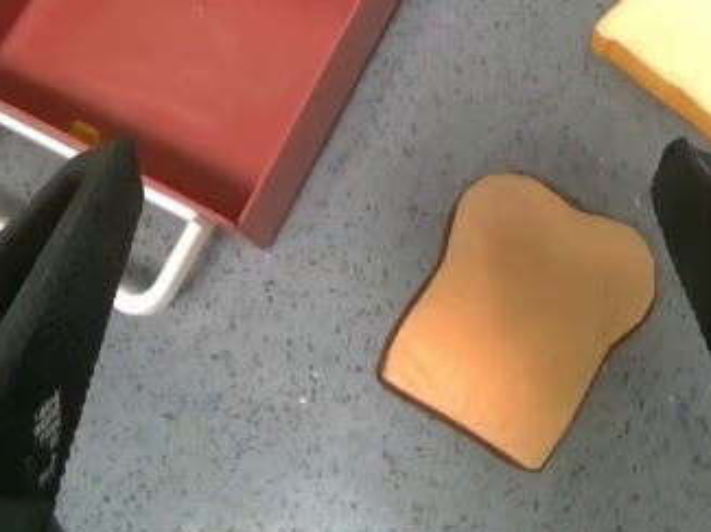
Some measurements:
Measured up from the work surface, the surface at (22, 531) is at 0.278 m.
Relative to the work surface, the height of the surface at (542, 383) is 0.021 m.
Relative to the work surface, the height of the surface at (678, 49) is 0.021 m.
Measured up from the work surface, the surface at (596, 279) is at 0.022 m.
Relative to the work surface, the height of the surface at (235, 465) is 0.000 m.
